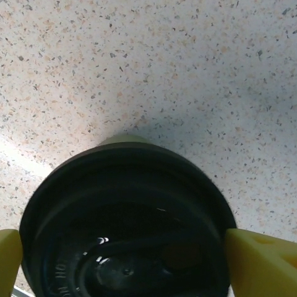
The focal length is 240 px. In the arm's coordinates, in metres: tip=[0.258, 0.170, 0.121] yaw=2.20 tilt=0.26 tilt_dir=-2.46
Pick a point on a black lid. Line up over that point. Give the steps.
Black lid: pixel (126, 229)
Where the gripper would land: (121, 240)
Gap right in the picture ≈ 0.001 m
Gap up in the picture ≈ 0.010 m
Picture right, in the arm's axes = (cos(yaw), sin(yaw)) = (cos(2.20), sin(2.20)) = (-0.589, 0.808)
Picture up, in the arm's axes = (-sin(yaw), cos(yaw)) = (-0.808, -0.589)
Move = gap right × picture right + gap up × picture up = 0.001 × (-0.589, 0.808) + 0.010 × (-0.808, -0.589) = (-0.009, -0.005) m
New position = tip + move = (0.258, 0.170) + (-0.009, -0.005) = (0.249, 0.165) m
Length of the move = √((-0.009)² + (-0.005)²) = 0.010 m
Lined up already (within 0.02 m)? 0.010 < 0.02, so yes
